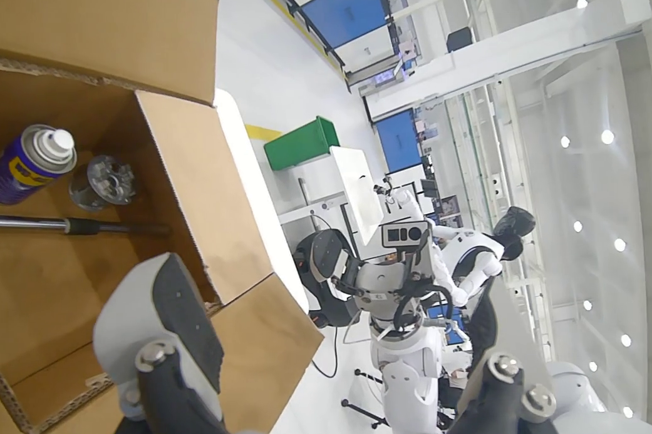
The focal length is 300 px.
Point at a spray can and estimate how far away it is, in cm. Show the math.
Pixel: (25, 164)
Opposite edges: (12, 140), (41, 187)
Apparent span = √((41 − 12)² + (187 − 140)²) = 55 px
True span ≈ 4.1 cm
Depth = focal length × true span ÷ apparent span = 300 × 4.1 ÷ 55 = 22.4 cm
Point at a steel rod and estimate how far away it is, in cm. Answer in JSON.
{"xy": [51, 225], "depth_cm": 30.1}
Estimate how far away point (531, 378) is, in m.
0.079
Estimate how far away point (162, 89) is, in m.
0.297
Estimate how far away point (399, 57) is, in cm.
480.5
